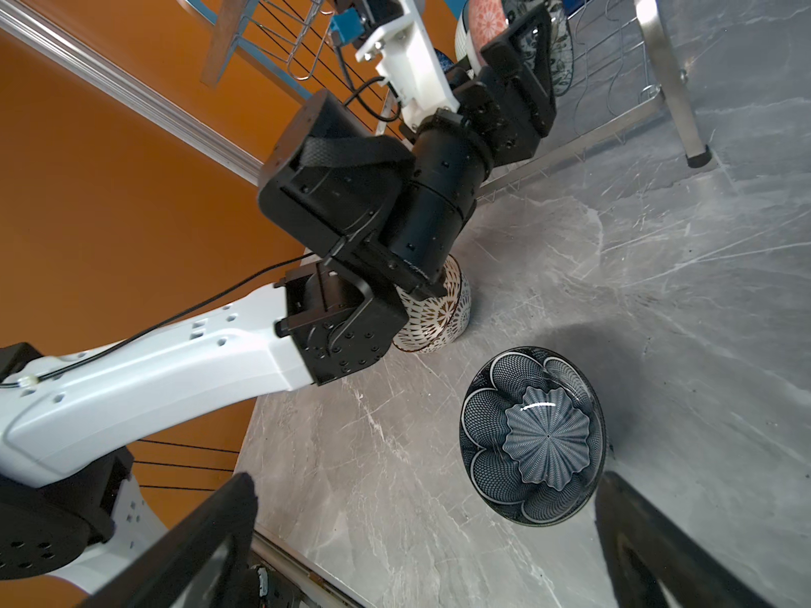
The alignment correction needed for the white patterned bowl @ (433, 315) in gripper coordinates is 1 centimetre right and 11 centimetres down.
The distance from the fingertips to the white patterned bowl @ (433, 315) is 31 centimetres.
